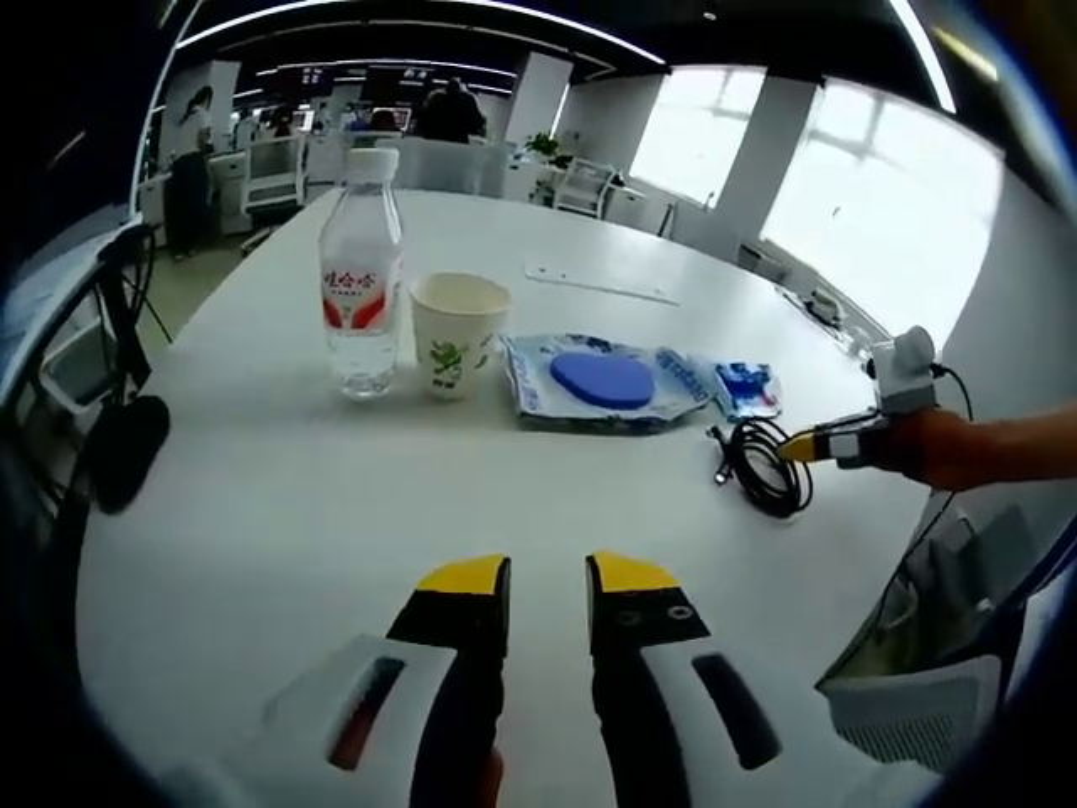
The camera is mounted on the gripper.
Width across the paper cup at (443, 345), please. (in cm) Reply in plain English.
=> Edge to edge, the paper cup at (443, 345) spans 5.8 cm.
